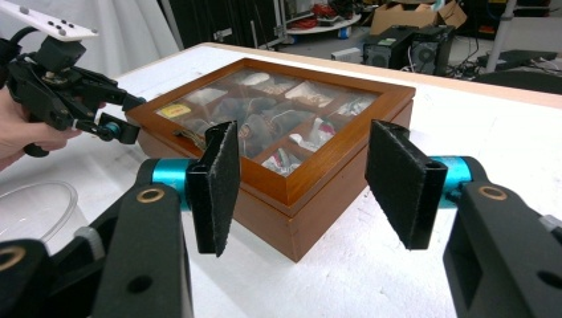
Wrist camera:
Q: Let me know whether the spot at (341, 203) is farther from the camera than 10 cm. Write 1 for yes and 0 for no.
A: 1
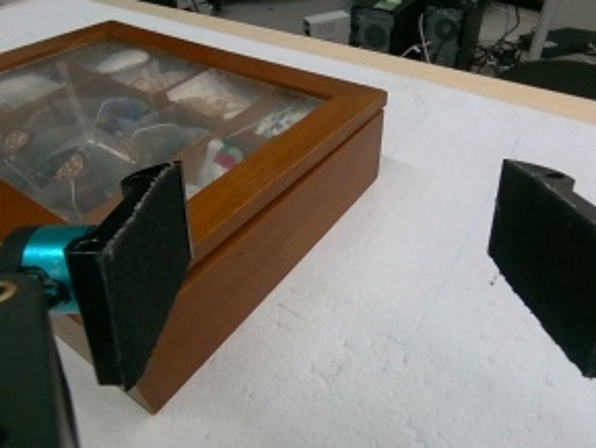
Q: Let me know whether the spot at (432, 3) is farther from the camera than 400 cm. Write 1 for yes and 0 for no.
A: 0
